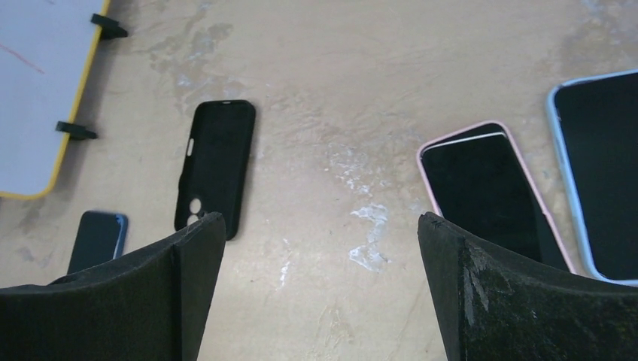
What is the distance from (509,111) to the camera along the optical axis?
0.27m

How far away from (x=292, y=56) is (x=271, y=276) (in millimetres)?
229

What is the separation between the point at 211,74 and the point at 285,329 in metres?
0.29

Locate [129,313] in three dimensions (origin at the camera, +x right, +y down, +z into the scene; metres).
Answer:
(-0.046, 0.030, 0.077)

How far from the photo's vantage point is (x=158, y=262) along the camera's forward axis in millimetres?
90

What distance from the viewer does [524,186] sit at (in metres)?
0.25

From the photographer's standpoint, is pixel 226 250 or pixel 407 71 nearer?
pixel 407 71

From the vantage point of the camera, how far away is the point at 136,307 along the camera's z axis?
0.08m

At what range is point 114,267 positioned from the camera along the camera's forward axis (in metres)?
0.09

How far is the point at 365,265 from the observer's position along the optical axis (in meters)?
0.28

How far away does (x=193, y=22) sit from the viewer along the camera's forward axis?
1.343ft

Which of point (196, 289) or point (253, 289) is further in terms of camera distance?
point (253, 289)

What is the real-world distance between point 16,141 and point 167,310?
443mm

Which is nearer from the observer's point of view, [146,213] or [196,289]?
[196,289]

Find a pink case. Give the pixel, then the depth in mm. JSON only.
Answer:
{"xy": [489, 195], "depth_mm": 253}

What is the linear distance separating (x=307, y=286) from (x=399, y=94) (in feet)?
0.65

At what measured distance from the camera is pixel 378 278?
0.919ft

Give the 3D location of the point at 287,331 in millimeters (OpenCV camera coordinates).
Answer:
(-34, 133, 297)

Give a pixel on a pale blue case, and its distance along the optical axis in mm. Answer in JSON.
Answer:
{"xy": [602, 173], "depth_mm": 231}
